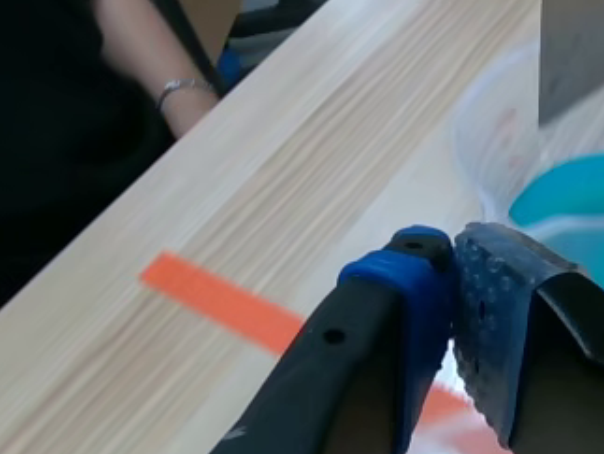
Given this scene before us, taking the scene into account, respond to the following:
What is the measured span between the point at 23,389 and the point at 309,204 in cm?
16.0

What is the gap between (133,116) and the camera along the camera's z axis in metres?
0.641

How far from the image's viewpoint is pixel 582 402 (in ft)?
0.272

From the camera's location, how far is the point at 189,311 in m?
0.354

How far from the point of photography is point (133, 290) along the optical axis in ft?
1.246

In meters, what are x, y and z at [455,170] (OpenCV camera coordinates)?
(0.075, -0.027, 0.354)

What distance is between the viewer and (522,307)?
0.096 meters

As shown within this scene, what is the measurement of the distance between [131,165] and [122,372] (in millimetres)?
301

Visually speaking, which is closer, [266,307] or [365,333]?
[365,333]

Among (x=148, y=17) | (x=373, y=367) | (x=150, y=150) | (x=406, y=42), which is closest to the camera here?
(x=373, y=367)

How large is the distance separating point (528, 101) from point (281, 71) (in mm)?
235

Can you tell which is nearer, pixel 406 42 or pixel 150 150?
pixel 406 42

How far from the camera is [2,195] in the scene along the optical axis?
0.545 meters

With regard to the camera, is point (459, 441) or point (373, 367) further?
point (459, 441)

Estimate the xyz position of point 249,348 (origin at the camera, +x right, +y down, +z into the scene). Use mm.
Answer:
(-22, 53, 325)

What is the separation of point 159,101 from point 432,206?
420mm

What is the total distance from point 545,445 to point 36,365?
0.318 metres

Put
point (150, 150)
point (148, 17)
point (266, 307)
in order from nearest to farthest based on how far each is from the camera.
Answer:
1. point (266, 307)
2. point (150, 150)
3. point (148, 17)

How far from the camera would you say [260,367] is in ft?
1.038

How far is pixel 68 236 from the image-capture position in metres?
0.570

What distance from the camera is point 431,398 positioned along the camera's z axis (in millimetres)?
274

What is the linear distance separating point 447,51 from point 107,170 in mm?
299

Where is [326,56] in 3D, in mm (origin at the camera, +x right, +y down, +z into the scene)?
(16, -107, 465)
